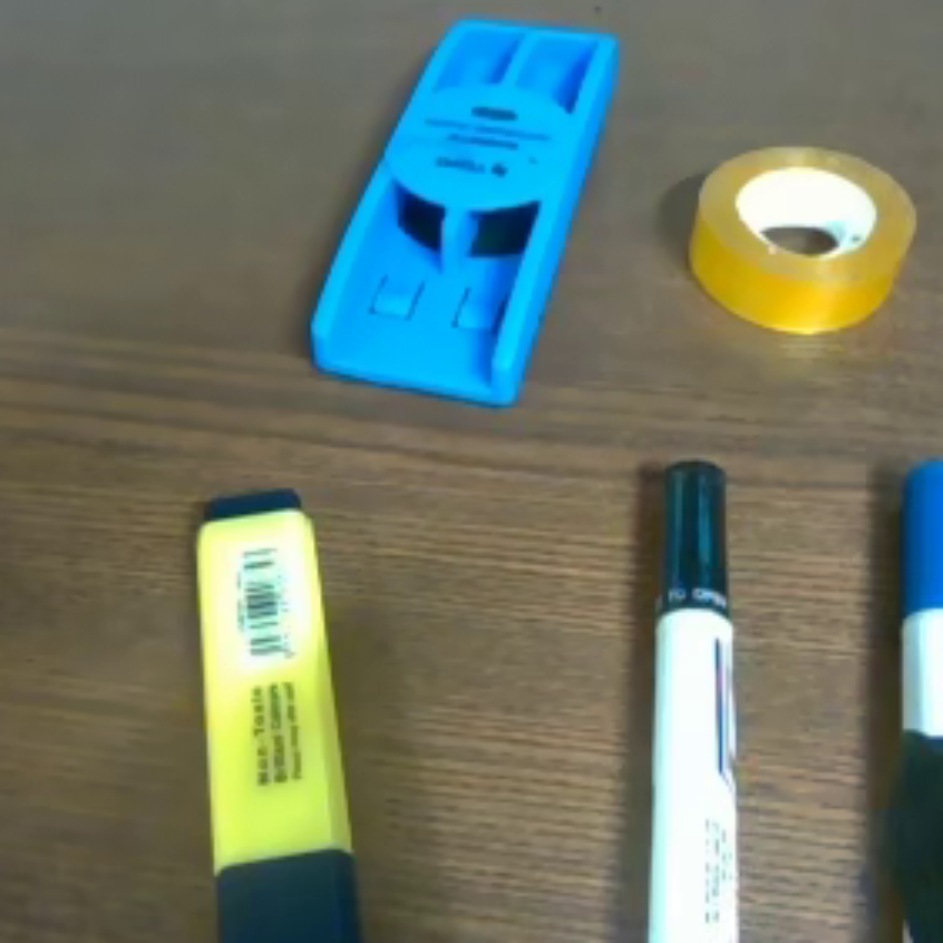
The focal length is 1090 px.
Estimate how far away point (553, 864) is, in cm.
20.3
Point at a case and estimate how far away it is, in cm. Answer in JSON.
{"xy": [466, 202], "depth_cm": 28.5}
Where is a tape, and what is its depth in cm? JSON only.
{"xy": [807, 242], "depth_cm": 30.4}
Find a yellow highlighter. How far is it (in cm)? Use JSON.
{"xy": [269, 680], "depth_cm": 21.3}
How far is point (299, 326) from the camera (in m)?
0.30
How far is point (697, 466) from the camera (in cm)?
24.5
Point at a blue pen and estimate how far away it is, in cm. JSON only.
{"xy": [941, 626], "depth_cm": 21.3}
